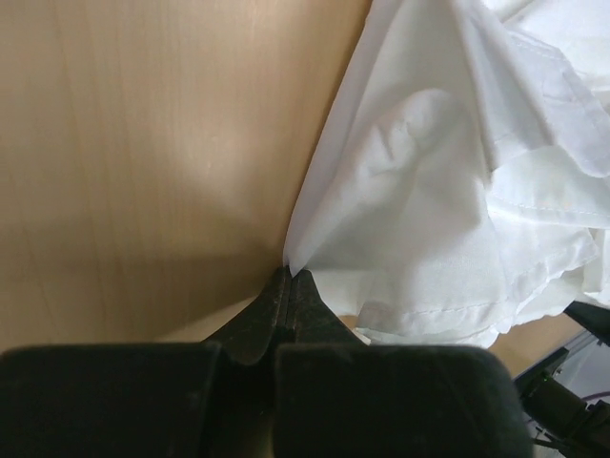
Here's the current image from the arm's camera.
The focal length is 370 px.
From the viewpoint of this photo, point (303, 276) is 130 mm away.
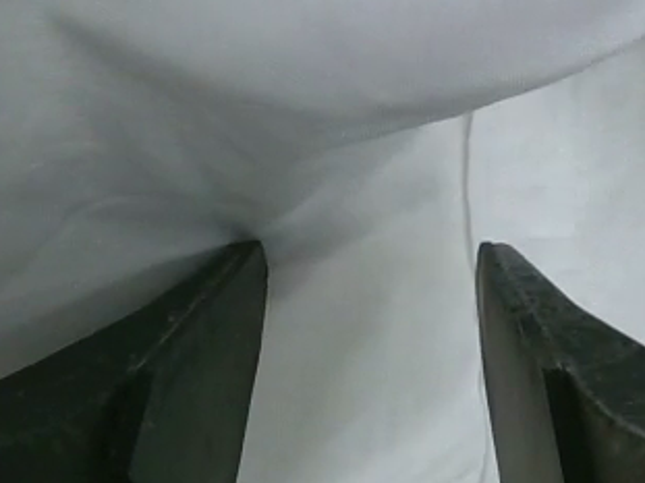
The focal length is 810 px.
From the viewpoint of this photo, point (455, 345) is 183 mm away.
